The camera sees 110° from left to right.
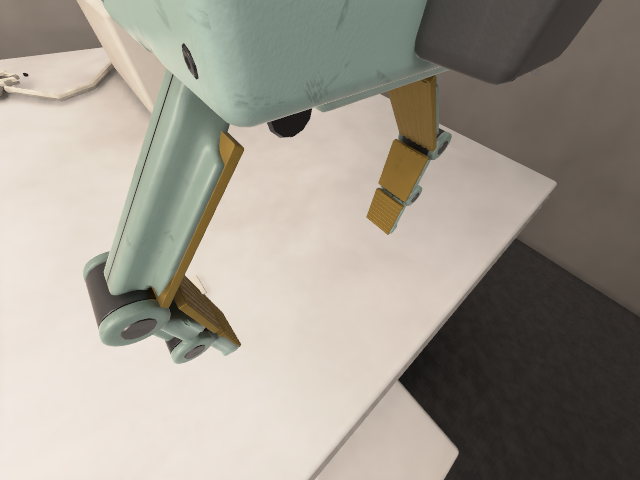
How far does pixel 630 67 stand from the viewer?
88.8cm

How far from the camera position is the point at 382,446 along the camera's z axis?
18.95 inches

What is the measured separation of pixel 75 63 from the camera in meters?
0.96

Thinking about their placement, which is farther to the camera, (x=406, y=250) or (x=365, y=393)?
(x=406, y=250)

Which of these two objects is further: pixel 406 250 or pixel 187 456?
pixel 406 250

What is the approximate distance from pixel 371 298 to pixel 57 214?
27.26 inches

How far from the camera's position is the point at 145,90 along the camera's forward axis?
2.136ft

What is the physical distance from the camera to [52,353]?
1.115ft

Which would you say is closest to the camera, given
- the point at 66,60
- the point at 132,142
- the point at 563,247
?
the point at 132,142

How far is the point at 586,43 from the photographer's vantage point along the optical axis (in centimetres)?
93.7

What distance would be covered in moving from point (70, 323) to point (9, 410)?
0.11m

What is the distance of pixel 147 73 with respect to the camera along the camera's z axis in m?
0.63

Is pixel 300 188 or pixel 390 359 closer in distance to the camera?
pixel 390 359

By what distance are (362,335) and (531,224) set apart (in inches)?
64.43

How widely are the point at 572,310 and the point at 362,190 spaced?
150.9 cm

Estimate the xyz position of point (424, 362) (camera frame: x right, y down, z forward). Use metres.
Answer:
(0.481, 0.564, 1.036)

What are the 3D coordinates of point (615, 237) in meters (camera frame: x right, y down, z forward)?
(1.512, -0.013, 1.153)

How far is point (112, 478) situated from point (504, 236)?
788 mm

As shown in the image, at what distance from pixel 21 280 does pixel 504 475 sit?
151.4cm

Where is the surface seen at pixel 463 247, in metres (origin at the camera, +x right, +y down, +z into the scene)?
(0.322, 0.017, 0.505)

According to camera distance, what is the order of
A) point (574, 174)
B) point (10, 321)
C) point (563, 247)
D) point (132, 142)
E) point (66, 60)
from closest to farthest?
1. point (10, 321)
2. point (132, 142)
3. point (66, 60)
4. point (574, 174)
5. point (563, 247)

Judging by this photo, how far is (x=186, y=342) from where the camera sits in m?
0.12

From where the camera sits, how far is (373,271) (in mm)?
455
